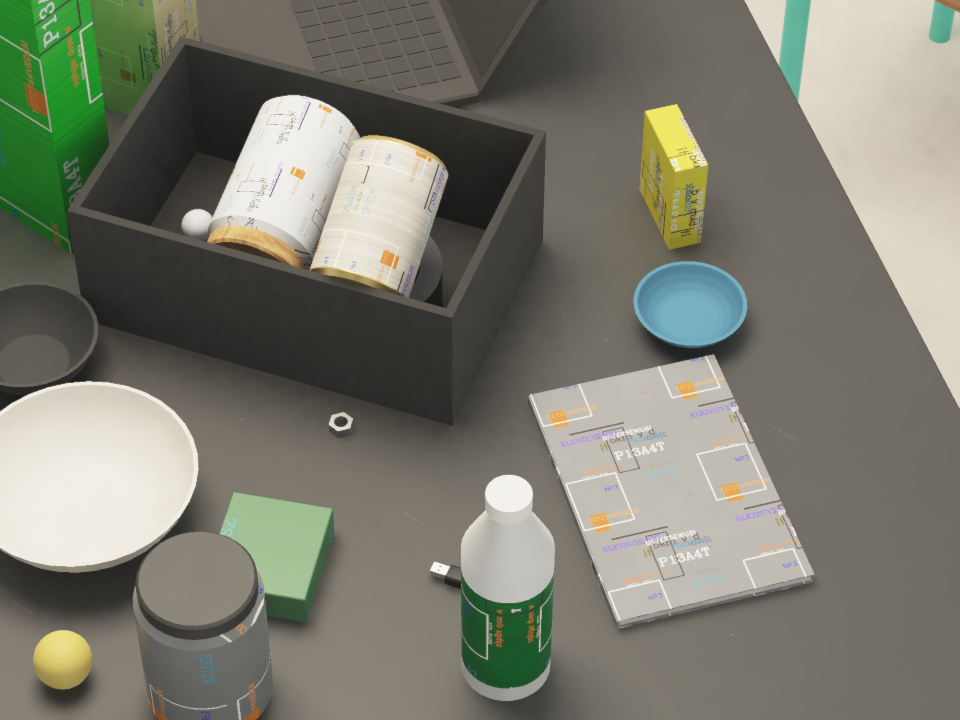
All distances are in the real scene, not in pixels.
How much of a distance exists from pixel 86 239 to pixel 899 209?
4.995 feet

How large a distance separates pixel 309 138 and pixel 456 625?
384 millimetres

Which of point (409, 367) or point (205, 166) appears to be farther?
point (205, 166)

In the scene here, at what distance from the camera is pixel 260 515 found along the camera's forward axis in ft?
6.31

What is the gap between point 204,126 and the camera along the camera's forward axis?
7.116 ft

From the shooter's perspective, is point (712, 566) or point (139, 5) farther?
point (139, 5)

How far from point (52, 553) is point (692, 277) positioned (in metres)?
0.53

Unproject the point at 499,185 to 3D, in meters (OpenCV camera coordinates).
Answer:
(0.015, -0.134, 2.097)

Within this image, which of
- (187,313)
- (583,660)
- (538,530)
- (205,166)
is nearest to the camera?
(538,530)

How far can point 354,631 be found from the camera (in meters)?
1.89

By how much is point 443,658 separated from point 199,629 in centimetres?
21.0

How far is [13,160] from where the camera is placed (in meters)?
2.09

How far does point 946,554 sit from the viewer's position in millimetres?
1938

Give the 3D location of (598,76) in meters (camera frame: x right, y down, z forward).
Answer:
(0.098, -0.235, 2.259)

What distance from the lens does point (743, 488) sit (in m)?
1.96

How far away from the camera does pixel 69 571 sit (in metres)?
1.89

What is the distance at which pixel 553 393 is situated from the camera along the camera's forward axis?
2.02 m
